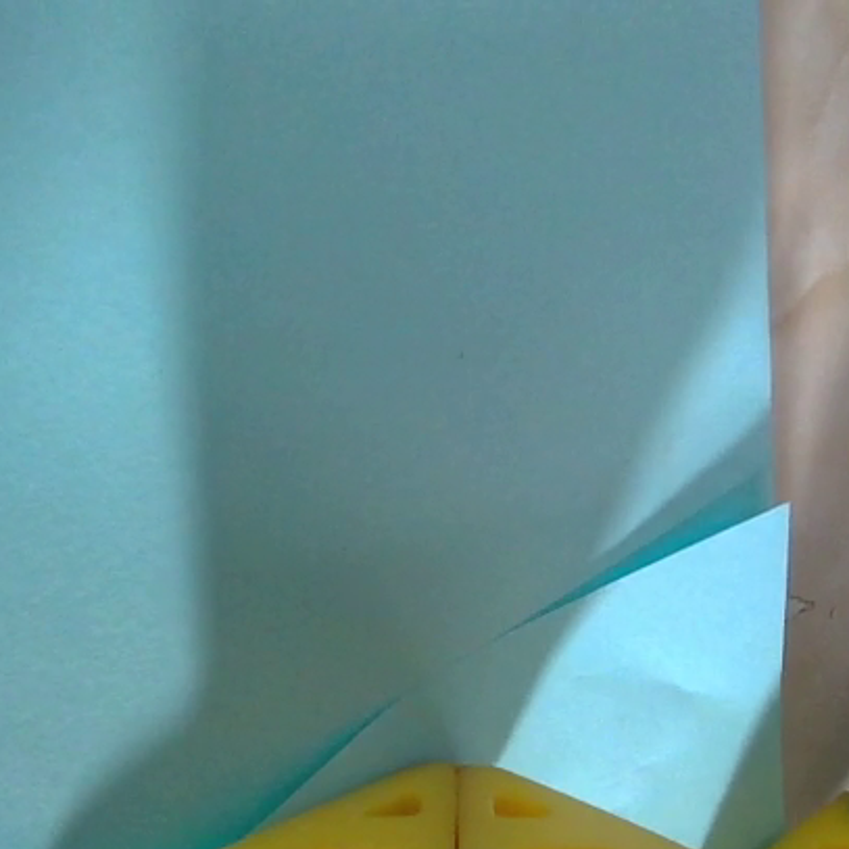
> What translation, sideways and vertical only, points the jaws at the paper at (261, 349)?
17mm to the left; 53mm up
